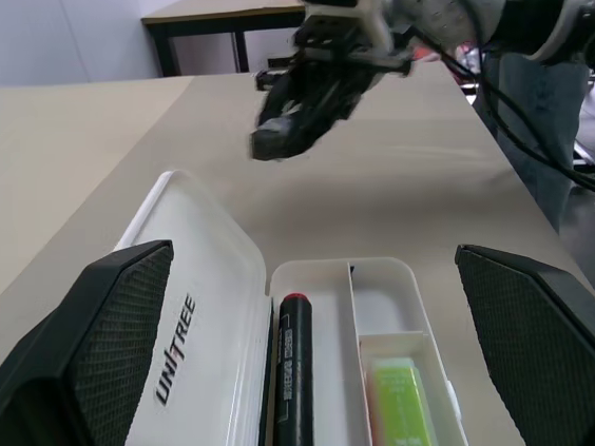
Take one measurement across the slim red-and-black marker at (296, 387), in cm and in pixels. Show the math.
True size ≈ 1.7 cm
Opposite edges: (276, 387), (311, 387)
Apparent size = 311 - 276 = 35 px
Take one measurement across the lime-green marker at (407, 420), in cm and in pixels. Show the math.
True size ≈ 2.7 cm
Opposite edges: (372, 425), (429, 418)
Apparent size = sqrt((429 - 372)^2 + (425 - 418)^2) = 57 px
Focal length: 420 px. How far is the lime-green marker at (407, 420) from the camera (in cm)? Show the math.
Distance = focal length * true size / apparent size = 420 * 2.7 / 57 = 19.9 cm
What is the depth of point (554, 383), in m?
0.067
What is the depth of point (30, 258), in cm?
32.9
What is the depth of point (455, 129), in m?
0.457
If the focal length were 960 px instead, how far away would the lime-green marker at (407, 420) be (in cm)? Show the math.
Distance = focal length * true size / apparent size = 960 * 2.7 / 57 = 45.5 cm
